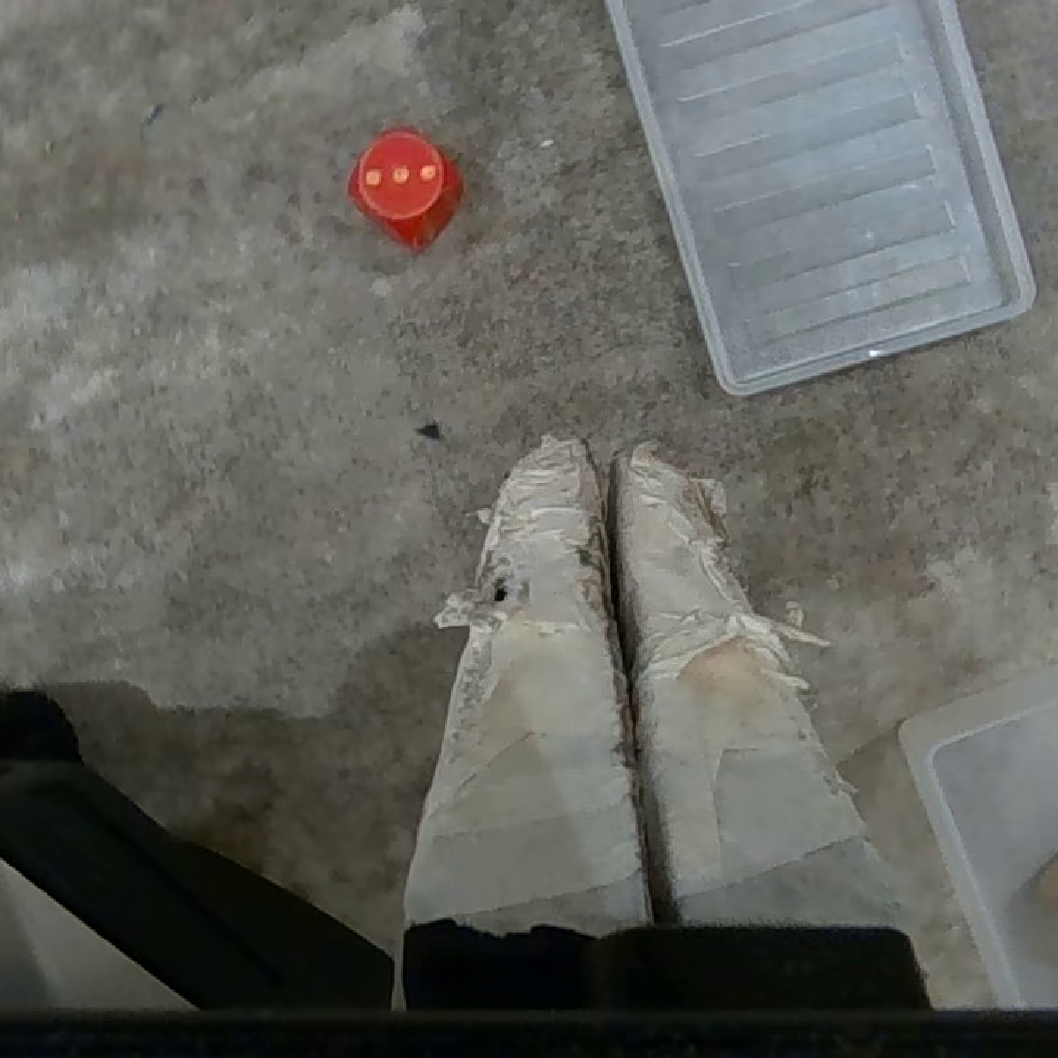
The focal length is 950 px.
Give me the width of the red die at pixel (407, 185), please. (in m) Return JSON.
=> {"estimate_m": 0.058}
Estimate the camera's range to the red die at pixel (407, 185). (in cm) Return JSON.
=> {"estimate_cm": 50.4}
